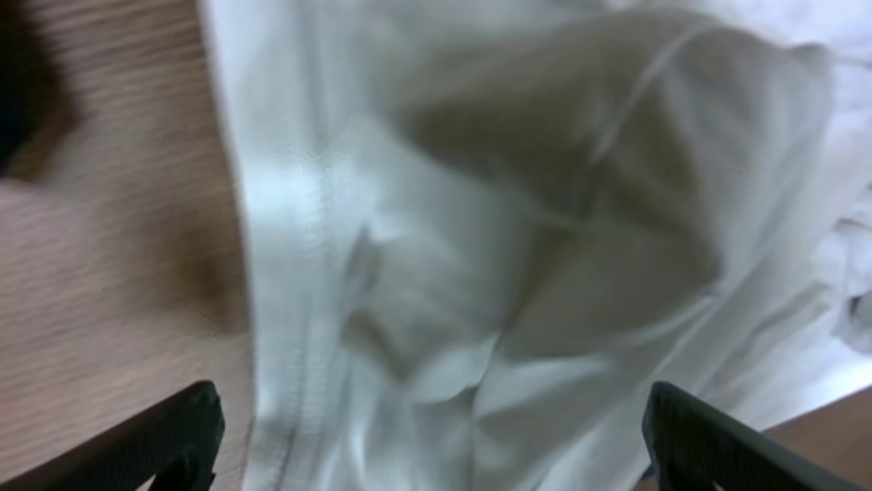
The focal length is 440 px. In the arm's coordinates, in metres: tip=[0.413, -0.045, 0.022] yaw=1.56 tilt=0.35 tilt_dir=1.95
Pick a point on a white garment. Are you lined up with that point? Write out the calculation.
White garment: pixel (416, 322)
Going straight down, the gripper lands at: (397, 331)
Gap right in the image ≈ 0.005 m
Gap up in the image ≈ 0.002 m
Image right, in the arm's axes = (cos(yaw), sin(yaw)) = (cos(1.56), sin(1.56)) = (0.011, 1.000)
Image up, in the arm's axes = (-sin(yaw), cos(yaw)) = (-1.000, 0.011)
Move = gap right × image right + gap up × image up = 0.005 × (0.011, 1.000) + 0.002 × (-1.000, 0.011) = (-0.002, 0.005) m
Goal = tip + move = (0.413, -0.045) + (-0.002, 0.005) = (0.411, -0.040) m
Length of the move = √((-0.002)² + 0.005²) = 0.005 m
Lined up (within 0.02 m)? 0.005 < 0.02, so yes
